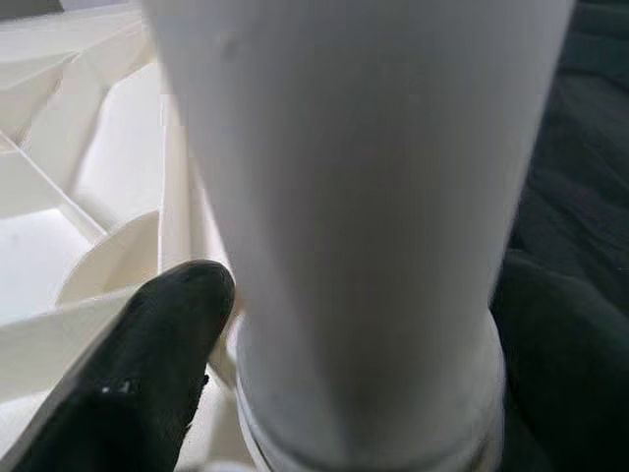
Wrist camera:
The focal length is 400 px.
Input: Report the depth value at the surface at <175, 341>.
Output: ~6.6 cm.
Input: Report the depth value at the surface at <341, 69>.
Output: ~6.4 cm.
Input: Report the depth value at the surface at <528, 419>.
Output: ~6.9 cm.
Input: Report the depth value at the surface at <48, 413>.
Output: ~5.7 cm.
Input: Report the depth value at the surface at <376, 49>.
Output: ~6.4 cm.
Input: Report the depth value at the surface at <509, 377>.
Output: ~7.2 cm.
